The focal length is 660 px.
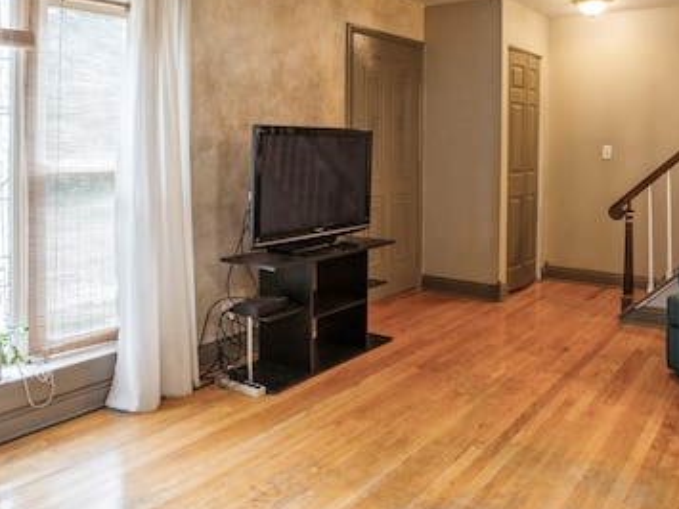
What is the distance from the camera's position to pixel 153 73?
325cm

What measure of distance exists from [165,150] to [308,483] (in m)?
1.74

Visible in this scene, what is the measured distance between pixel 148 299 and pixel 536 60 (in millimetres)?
4289

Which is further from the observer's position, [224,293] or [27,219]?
[224,293]

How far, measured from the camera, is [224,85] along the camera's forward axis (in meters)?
3.82

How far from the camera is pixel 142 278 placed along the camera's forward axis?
3.32 metres

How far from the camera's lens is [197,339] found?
12.6ft

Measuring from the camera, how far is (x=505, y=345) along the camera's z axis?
4.36 m

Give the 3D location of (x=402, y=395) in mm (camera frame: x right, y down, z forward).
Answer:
(341, 735, 3539)

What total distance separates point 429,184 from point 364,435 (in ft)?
10.4

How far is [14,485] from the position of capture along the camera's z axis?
271cm

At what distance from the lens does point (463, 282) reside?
569 cm

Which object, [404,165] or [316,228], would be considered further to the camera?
[404,165]

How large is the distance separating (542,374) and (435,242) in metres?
2.19

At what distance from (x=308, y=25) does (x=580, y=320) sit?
9.66ft

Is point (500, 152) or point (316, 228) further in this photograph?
point (500, 152)

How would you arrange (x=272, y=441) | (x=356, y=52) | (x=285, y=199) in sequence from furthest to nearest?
(x=356, y=52) → (x=285, y=199) → (x=272, y=441)

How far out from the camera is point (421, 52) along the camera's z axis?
5.64 meters

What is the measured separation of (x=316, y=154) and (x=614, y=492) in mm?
2411

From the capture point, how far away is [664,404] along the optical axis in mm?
3337

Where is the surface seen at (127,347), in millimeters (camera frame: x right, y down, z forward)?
(-1031, 444, 3344)

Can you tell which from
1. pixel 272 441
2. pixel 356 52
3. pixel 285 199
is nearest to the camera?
pixel 272 441

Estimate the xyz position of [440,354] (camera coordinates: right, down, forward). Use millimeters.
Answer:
(647, 625, 4184)
